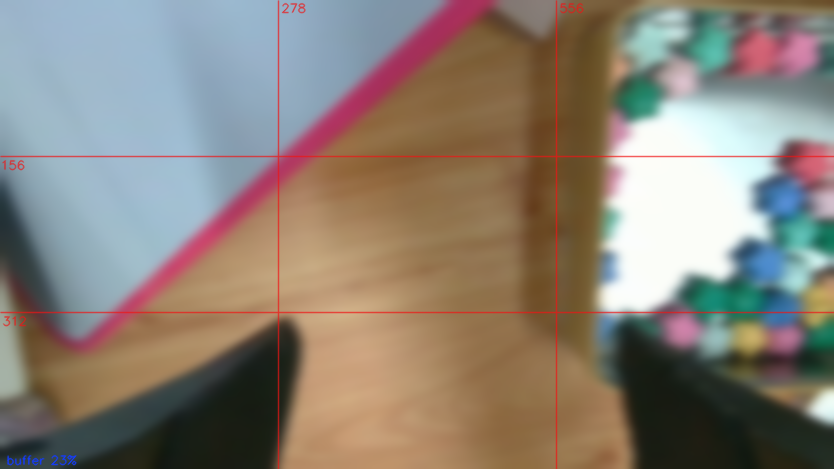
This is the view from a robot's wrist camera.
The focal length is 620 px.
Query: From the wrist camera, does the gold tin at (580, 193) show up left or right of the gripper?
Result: right
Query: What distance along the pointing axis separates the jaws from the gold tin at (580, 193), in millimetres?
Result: 145
